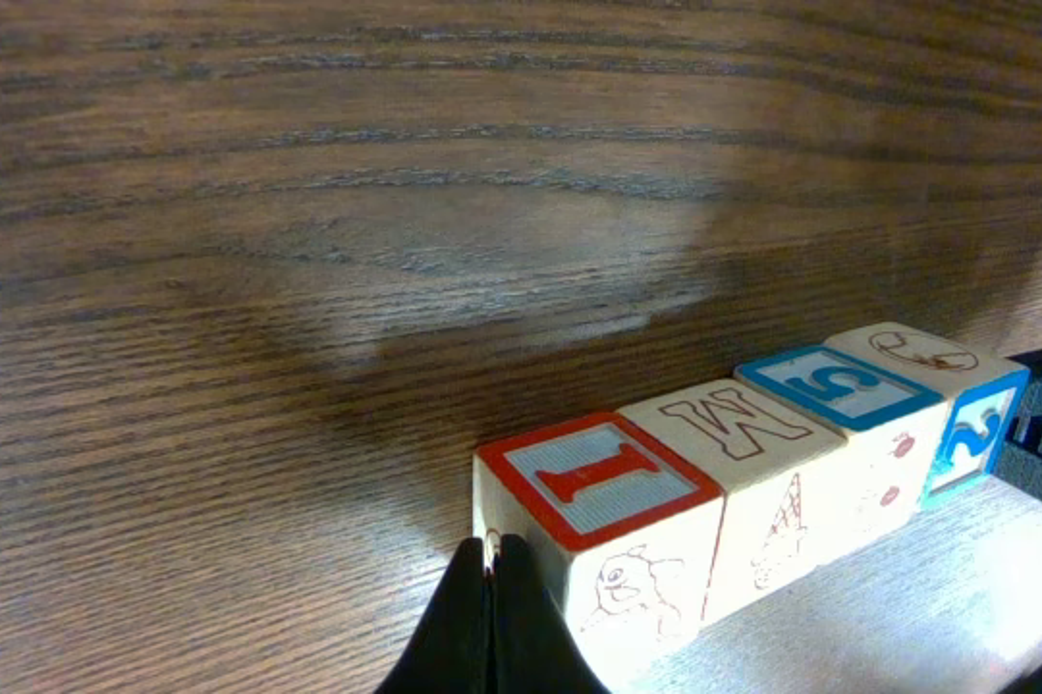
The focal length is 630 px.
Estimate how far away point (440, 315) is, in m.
0.097
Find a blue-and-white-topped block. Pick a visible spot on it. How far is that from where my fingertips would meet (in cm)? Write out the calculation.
Where the fingertips would meet: pixel (492, 570), depth ~ 9.5 cm
Blue-and-white-topped block: pixel (979, 378), depth ~ 13.1 cm
Forward = object depth - fingertip depth = 13.1 - 9.5 = 3.6 cm
Right of the fingertips ~ 10.2 cm
Down from the fingertips ~ -2.7 cm
Total distance = sqrt(forward**2 + right**2 + down**2) = sqrt(3.6**2 + 10.2**2 + (-2.7)**2) = 11.1 cm
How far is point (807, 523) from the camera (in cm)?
11.2
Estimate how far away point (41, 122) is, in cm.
6.6
